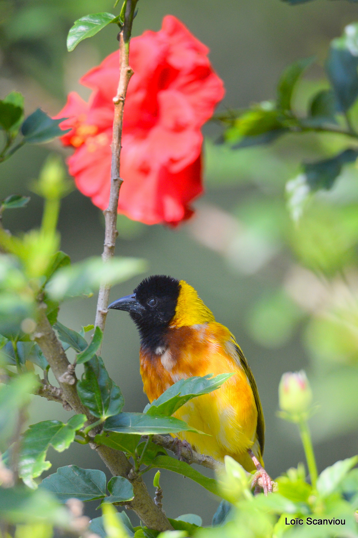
| true distance the yellow bird seen at column 194, row 355 to the point at column 129, row 447 | 179 mm |
| the yellow bird seen at column 194, row 355 observed depth | 434 mm |
| line length the red hibiscus flower seen at column 146, row 126 to the point at column 57, row 359 | 141 mm |
| viewer distance to the point at column 9, row 56 | 462 mm |
| sensor-to-red hibiscus flower seen at column 146, row 126 distance | 345 mm |
